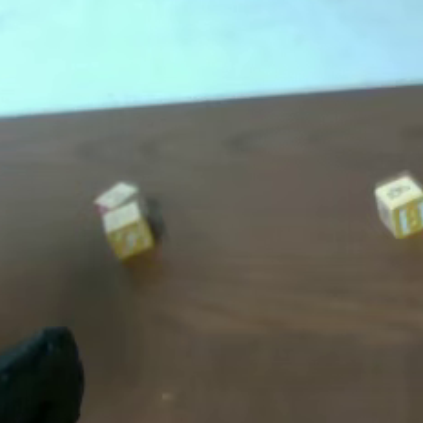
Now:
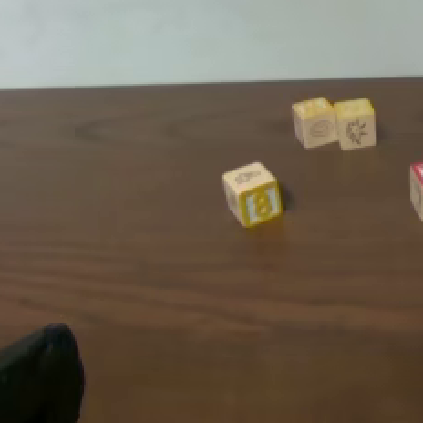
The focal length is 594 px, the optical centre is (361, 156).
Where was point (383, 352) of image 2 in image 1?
out of view
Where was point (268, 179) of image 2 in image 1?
[418, 194]
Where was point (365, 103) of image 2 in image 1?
out of view
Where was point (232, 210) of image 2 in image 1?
[384, 222]
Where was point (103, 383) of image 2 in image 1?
[286, 386]
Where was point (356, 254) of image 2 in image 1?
out of view
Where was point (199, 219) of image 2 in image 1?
[353, 230]
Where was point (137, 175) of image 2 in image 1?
[292, 187]
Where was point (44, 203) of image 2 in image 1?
[215, 214]
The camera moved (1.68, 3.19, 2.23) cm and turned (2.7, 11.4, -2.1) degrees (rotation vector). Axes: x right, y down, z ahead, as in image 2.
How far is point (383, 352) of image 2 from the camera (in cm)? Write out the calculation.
In image 1: out of view, so can't triangulate
Depth: about 30.8 cm
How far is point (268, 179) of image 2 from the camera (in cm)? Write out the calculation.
In image 1: (418, 194)
Lens distortion: small
Without the rotation = (418, 194) rotated by (-2.7, -11.4, 2.1) degrees = (297, 222)
Disparity in y = 222 - 179 = 43 px
Pixels from centre = 222 - 156 = 66 px
Depth = (focal length * move down - pixels from centre * move ahead) / disparity = (594 * 3.19 - 66 * 2.23) / 43 = (1894.86 - 147.18) / 43 = 1747.68 / 43 = 40.6 cm
